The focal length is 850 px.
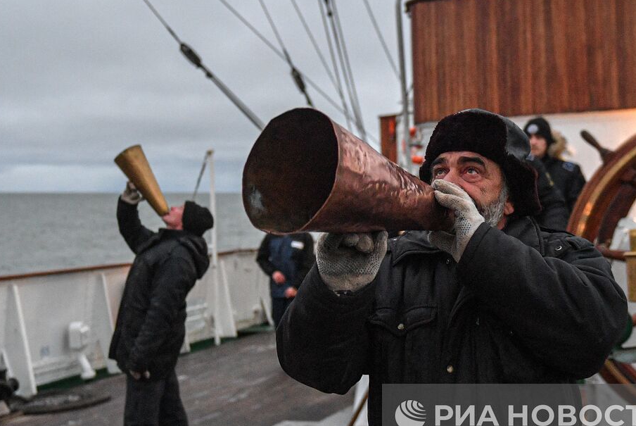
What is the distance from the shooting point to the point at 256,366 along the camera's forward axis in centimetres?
803

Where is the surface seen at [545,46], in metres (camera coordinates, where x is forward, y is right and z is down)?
(5.92, 1.61, -1.18)

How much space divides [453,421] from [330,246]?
1.38 ft

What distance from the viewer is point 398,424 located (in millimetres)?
1561

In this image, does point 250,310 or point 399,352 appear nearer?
point 399,352

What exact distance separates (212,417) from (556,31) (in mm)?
3643

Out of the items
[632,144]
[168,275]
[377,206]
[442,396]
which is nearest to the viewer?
[377,206]

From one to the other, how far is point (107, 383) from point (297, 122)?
659cm

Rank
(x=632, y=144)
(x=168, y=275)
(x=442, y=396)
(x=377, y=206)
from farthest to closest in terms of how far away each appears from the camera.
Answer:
(x=168, y=275), (x=632, y=144), (x=442, y=396), (x=377, y=206)

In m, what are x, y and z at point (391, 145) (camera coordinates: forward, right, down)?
(9.76, 0.85, -0.78)

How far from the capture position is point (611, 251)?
329 centimetres

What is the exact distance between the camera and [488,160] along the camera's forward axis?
1.56 meters

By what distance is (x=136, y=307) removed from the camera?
402cm

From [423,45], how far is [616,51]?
137 centimetres

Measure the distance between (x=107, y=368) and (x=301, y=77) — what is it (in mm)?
3184

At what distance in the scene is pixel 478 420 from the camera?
1508 mm

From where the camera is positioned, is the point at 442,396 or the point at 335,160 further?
the point at 442,396

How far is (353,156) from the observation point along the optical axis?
118cm

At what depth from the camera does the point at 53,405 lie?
6487mm

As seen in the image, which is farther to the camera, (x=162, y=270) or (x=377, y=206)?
(x=162, y=270)

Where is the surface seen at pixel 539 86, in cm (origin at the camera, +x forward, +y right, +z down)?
(595, 157, -89)

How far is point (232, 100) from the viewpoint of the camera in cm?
652

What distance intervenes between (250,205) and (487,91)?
503 centimetres
